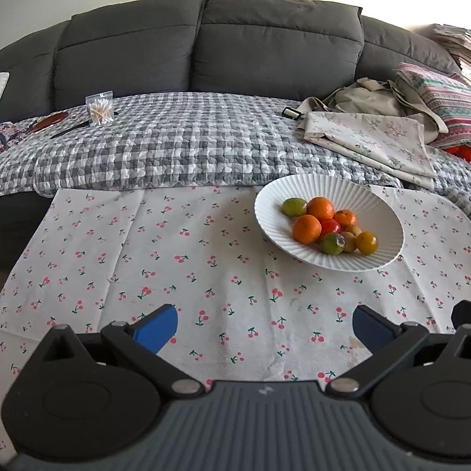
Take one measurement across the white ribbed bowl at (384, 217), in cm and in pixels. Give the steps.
Real span ≈ 21.2 cm
Edges: (254, 200), (403, 244)
Span in pixels = √((403 − 254)² + (244 − 200)²) = 155 px
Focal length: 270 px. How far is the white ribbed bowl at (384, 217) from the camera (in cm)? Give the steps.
Distance = focal length × real span ÷ span in pixels = 270 × 21.2 ÷ 155 = 36.9 cm
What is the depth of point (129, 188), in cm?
42.4
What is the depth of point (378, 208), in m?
0.397
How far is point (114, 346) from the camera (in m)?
0.075
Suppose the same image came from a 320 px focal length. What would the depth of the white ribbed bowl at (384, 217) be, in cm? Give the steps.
Distance = focal length × real span ÷ span in pixels = 320 × 21.2 ÷ 155 = 43.8 cm
